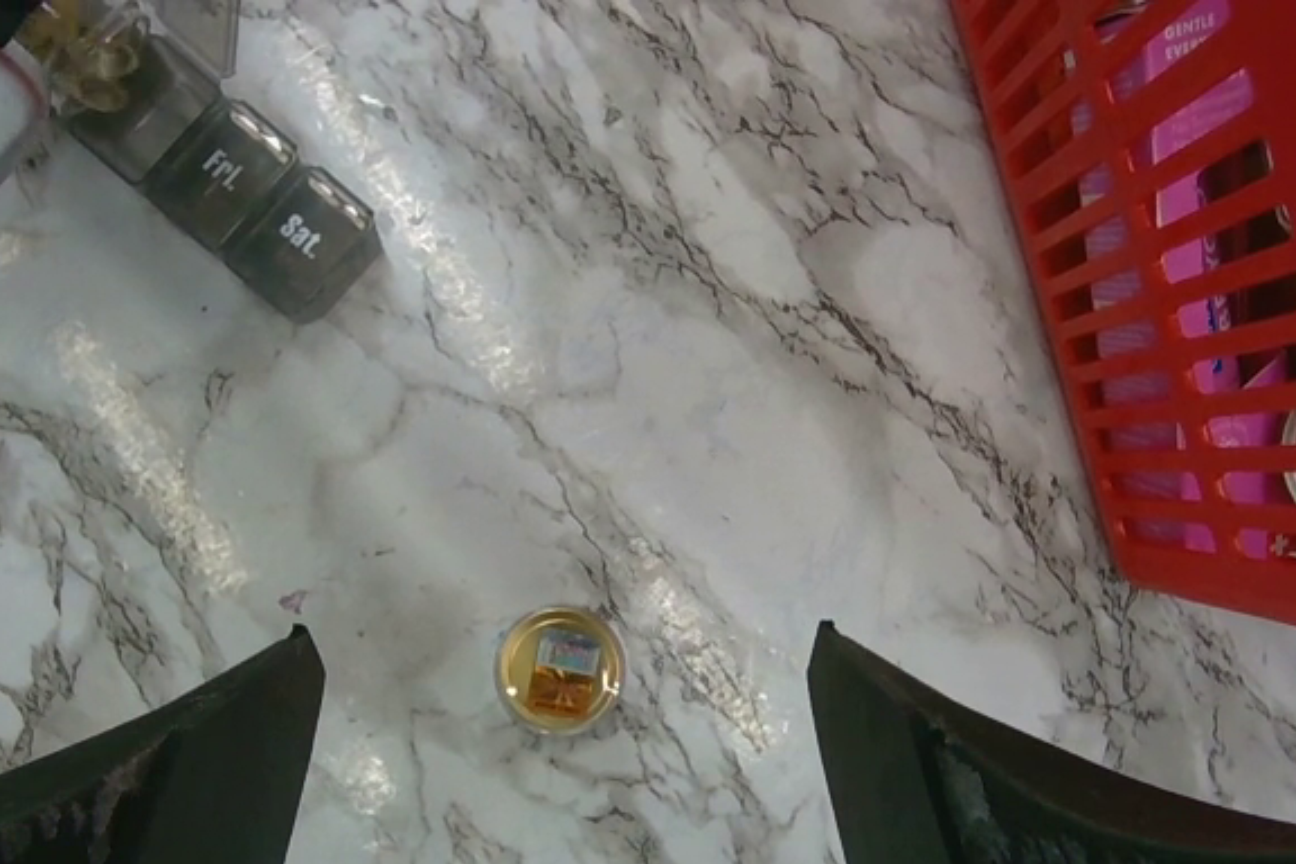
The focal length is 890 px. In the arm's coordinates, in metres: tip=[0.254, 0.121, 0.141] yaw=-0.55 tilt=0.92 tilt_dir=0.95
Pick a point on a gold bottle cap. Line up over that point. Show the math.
Gold bottle cap: pixel (559, 662)
Going straight down, the gripper lands at: (539, 627)
Offset right in the image ≈ 0.005 m
Offset up in the image ≈ -0.011 m
Image right, in the arm's axes = (cos(yaw), sin(yaw)) = (cos(-0.55), sin(-0.55)) = (0.853, -0.523)
Image up, in the arm's axes = (-sin(yaw), cos(yaw)) = (0.523, 0.853)
Move = offset right · image right + offset up · image up = 0.005 · (0.853, -0.523) + (-0.011) · (0.523, 0.853) = (-0.001, -0.012) m
New position = tip + move = (0.254, 0.121) + (-0.001, -0.012) = (0.253, 0.109) m
Distance to move = √((-0.001)² + (-0.012)²) = 0.012 m
Lined up already (within 0.02 m)? 0.012 < 0.02, so yes
